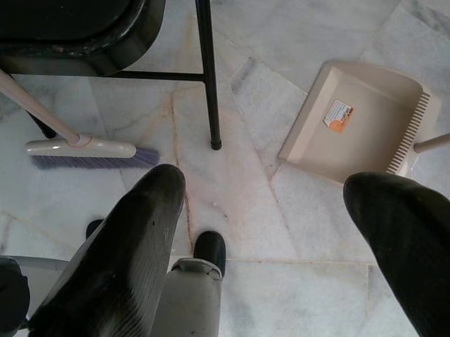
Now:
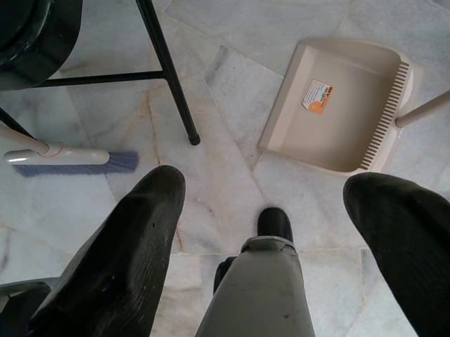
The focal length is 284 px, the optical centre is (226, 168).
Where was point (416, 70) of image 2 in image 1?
[434, 101]
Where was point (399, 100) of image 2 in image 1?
[418, 127]
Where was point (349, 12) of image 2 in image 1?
[373, 41]
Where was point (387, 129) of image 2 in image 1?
[406, 153]
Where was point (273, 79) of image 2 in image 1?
[298, 95]
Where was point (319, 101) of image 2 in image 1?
[340, 120]
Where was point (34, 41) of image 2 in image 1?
[127, 32]
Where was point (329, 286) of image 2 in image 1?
[335, 298]
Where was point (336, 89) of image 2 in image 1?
[356, 111]
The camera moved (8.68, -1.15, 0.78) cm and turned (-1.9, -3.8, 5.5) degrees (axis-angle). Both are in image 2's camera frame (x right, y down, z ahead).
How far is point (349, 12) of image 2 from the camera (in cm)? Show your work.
In image 1: (373, 41)
Lens distortion: small
Corrected for the turn = (373, 41) rotated by (1.9, 3.8, -5.5) degrees = (386, 9)
Disparity in x = 386 − 349 = 37 px
Pixels from centre = 386 − 226 = 160 px
Depth = (focal length × move right − pixels from centre × move ahead) ÷ disparity = (284 × 8.68 − 160 × 0.78) ÷ 37 = (2465.12 − 124.8) ÷ 37 = 2340.32 ÷ 37 = 63.3 cm
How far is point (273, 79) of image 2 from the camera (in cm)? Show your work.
In image 1: (298, 95)
Lens distortion: small
Corrected for the turn = (298, 95) rotated by (1.9, 3.8, -5.5) degrees = (311, 76)
Disparity in x = 311 − 273 = 38 px
Pixels from centre = 311 − 226 = 85 px
Depth = (focal length × move right − pixels from centre × move ahead) ÷ disparity = (284 × 8.68 − 85 × 0.78) ÷ 38 = (2465.12 − 66.3) ÷ 38 = 2398.82 ÷ 38 = 63.1 cm
